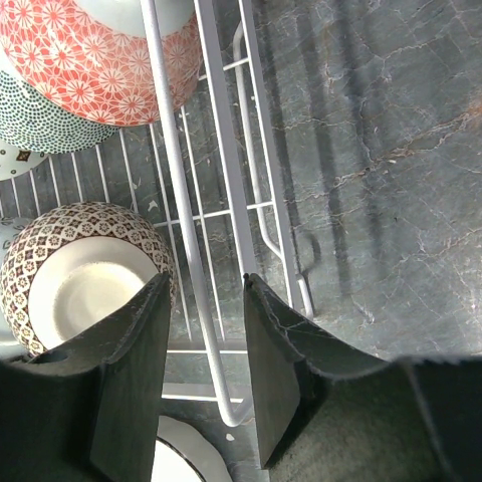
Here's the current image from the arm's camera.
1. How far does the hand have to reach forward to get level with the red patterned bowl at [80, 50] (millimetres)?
95 millimetres
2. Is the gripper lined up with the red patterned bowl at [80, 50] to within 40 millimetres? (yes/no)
No
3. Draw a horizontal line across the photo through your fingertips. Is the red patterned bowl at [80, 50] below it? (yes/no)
No
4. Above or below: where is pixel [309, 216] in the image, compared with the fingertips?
Above
